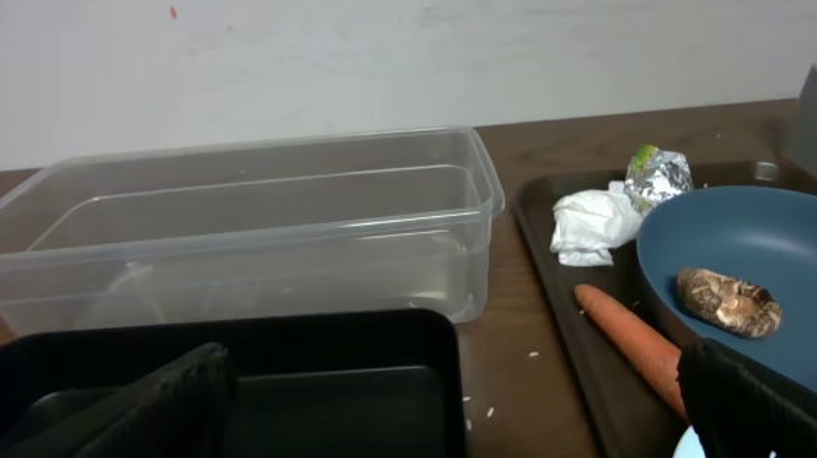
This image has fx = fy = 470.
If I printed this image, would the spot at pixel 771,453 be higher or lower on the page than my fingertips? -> The spot at pixel 771,453 is lower in the image.
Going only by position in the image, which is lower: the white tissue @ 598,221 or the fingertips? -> In the image, the fingertips appear lower than the white tissue @ 598,221.
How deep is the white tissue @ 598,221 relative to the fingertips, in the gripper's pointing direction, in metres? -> Roughly 0.279 m ahead of the tips.
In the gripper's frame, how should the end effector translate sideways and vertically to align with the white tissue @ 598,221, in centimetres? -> Move the gripper 11.7 cm right and 11.9 cm down.
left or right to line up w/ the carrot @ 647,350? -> Right, judging by the image.
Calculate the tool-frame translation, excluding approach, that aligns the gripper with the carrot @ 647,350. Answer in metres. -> In the gripper's frame, pointing the fingers straight at the carrot @ 647,350 calls for a shift of 0.110 m right and 0.127 m down.
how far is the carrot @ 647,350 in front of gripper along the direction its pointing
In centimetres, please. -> I'd say 13.6 cm.
